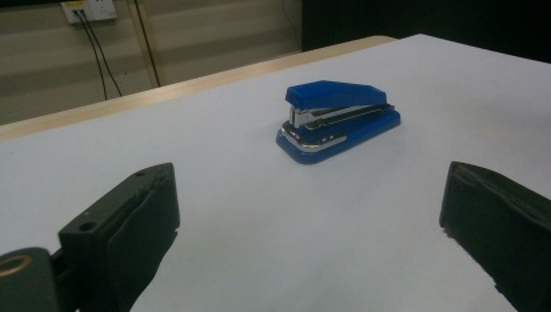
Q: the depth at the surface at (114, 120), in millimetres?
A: About 329 millimetres from the camera.
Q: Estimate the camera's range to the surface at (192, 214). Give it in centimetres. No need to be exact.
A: 21 centimetres from the camera.
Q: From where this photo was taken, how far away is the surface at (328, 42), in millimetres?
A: I'd say 1312 millimetres.
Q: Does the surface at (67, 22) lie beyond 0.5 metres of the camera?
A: Yep.
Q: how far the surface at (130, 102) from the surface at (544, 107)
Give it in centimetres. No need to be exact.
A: It comes to 53 centimetres.
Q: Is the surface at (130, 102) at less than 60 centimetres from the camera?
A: Yep.
